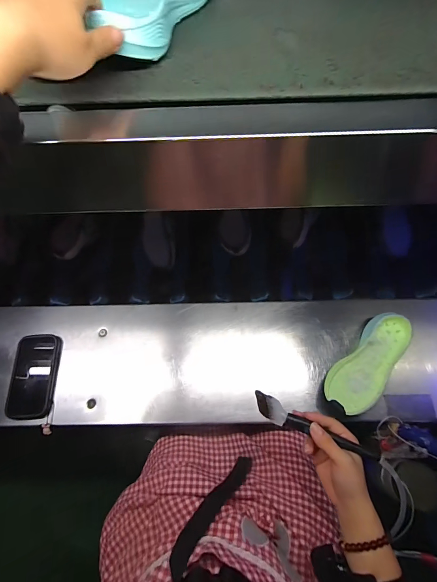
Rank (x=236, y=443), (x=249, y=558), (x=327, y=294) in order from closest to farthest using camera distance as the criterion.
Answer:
(x=249, y=558) < (x=236, y=443) < (x=327, y=294)

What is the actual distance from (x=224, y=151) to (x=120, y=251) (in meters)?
0.35

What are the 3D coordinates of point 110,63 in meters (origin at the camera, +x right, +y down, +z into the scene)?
(-0.110, -0.231, 0.305)

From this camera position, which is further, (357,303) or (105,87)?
(357,303)

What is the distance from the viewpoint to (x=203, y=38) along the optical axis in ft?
1.09

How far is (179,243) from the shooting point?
74.1cm

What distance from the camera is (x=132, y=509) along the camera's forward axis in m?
0.49

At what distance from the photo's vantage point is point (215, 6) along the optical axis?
36.0 centimetres

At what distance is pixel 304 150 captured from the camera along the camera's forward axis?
0.65 m

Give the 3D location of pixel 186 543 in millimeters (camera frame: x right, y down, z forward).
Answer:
(-42, 333, 395)

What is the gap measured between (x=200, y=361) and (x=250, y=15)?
1.760 ft

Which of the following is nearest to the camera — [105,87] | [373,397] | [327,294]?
[105,87]

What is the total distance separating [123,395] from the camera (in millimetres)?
583

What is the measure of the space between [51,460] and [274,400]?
0.85 m

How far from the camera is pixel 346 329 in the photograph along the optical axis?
2.015 feet

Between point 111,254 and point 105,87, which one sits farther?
point 111,254

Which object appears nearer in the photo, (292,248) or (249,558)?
(249,558)

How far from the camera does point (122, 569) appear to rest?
445mm

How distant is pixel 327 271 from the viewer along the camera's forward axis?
70.4 cm

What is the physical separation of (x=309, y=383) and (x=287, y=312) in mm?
146

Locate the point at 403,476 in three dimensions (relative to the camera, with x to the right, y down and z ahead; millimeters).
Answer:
(341, 343, 554)

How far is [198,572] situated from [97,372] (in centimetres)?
36.4

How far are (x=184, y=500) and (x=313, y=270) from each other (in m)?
0.53
